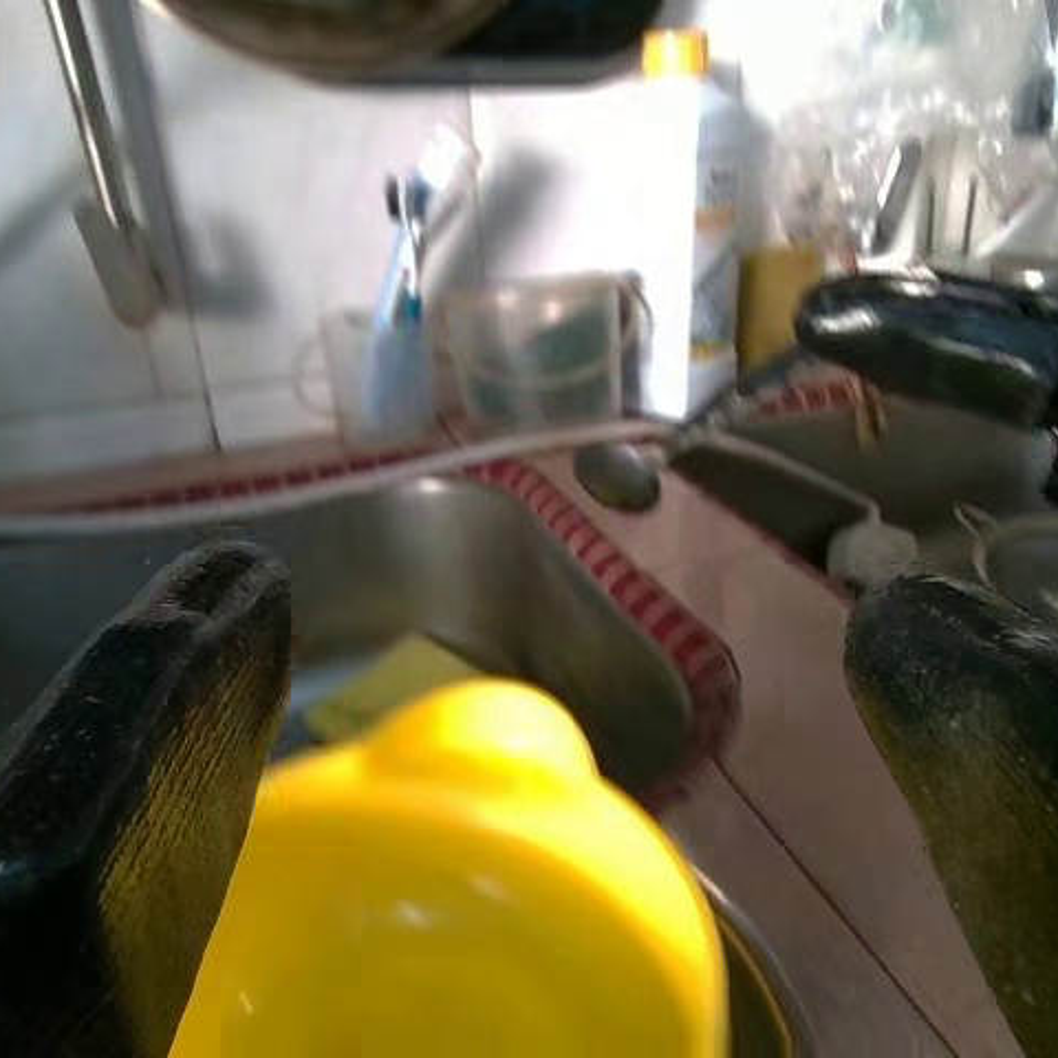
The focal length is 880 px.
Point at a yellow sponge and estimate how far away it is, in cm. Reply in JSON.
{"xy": [417, 666], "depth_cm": 56.2}
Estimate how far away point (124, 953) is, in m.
0.062
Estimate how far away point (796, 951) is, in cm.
22.8
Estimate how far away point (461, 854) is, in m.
0.203
